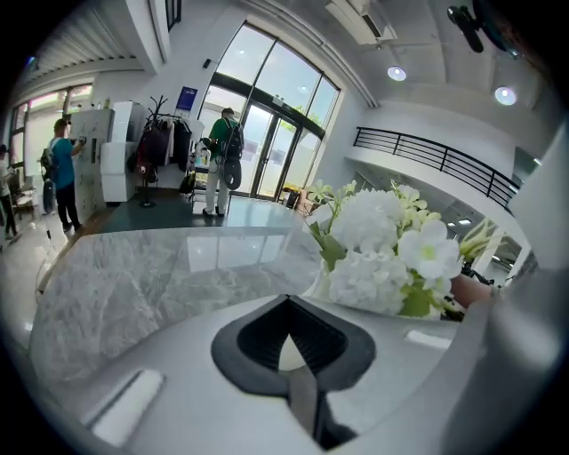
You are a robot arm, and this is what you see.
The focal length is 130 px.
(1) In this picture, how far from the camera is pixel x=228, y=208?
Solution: 2.463 m
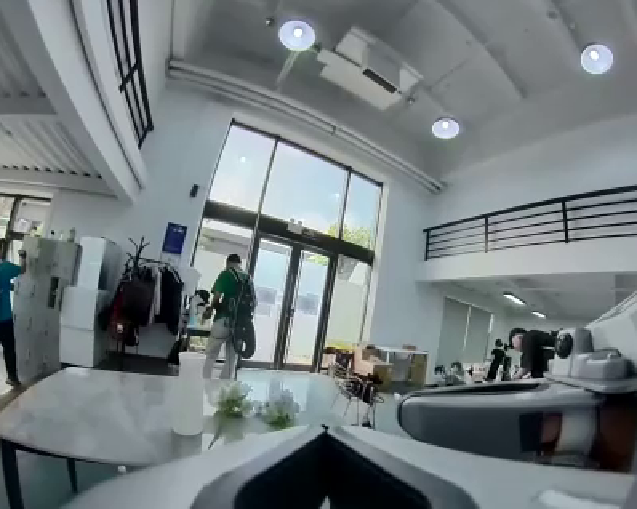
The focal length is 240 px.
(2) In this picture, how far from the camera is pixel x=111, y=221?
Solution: 3.035 m
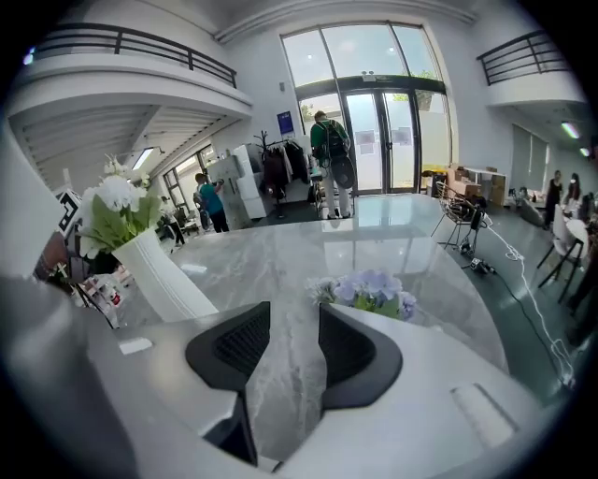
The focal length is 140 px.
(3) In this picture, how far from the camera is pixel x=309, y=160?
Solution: 2.829 m
